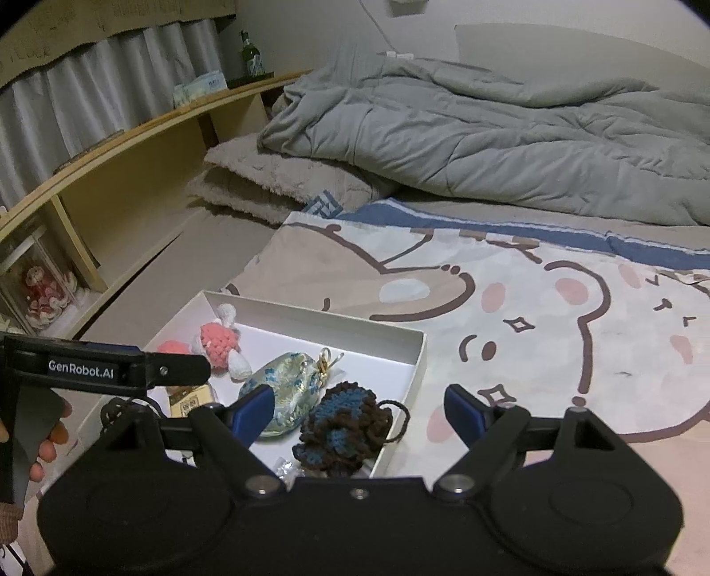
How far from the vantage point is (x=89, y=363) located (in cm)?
10.8

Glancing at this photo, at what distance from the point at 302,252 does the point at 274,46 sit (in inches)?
42.24

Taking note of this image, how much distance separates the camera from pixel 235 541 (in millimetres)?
39

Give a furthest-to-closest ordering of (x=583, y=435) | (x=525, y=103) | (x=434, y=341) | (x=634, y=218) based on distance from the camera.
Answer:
(x=525, y=103)
(x=634, y=218)
(x=434, y=341)
(x=583, y=435)

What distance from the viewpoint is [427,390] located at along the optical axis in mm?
300

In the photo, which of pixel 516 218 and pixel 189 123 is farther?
pixel 189 123

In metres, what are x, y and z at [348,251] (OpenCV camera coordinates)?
(-0.021, -0.086, 0.496)

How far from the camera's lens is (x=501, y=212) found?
0.546 meters

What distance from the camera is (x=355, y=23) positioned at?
2.735 feet

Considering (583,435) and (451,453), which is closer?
(583,435)

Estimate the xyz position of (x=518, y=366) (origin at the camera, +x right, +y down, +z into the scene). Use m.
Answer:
(0.151, 0.057, 0.290)

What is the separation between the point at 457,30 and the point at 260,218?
0.866 metres

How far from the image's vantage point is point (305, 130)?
58.0cm

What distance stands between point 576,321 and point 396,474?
250mm

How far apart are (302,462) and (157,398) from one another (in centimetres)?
22.9

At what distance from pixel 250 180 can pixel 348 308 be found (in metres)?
0.461

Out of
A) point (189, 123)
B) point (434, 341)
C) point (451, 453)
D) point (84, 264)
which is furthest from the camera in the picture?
point (189, 123)

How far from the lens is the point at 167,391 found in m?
0.311

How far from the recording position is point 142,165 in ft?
2.468

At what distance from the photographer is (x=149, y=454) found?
0.057m

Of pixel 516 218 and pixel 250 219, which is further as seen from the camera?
pixel 250 219

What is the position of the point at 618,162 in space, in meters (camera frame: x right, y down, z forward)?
(0.489, -0.277, 0.445)

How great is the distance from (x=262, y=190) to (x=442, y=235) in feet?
1.393
